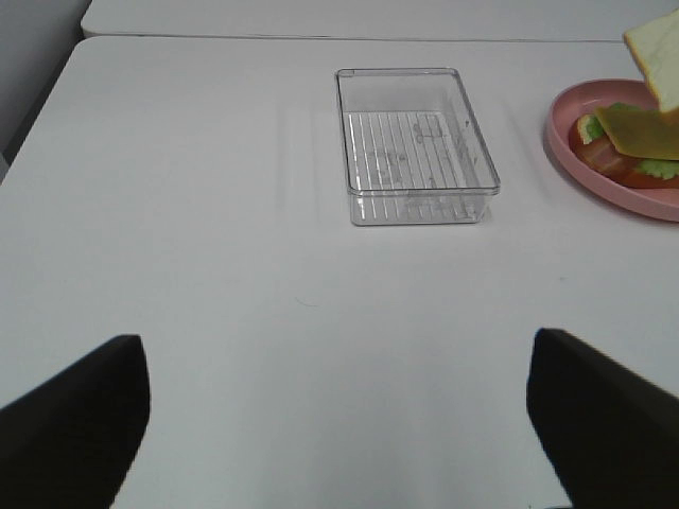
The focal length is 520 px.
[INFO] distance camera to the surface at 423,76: 22.5 in.
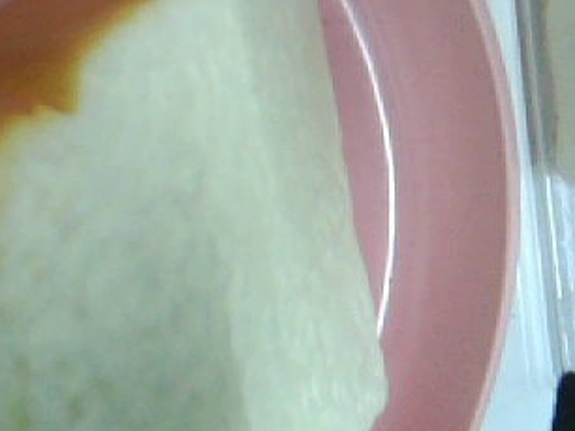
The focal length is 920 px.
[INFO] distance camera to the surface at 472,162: 7.8 in.
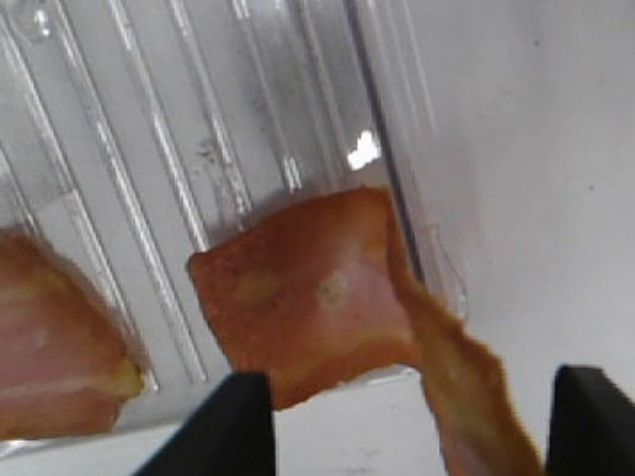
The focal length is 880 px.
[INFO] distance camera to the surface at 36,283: 7.4 in.
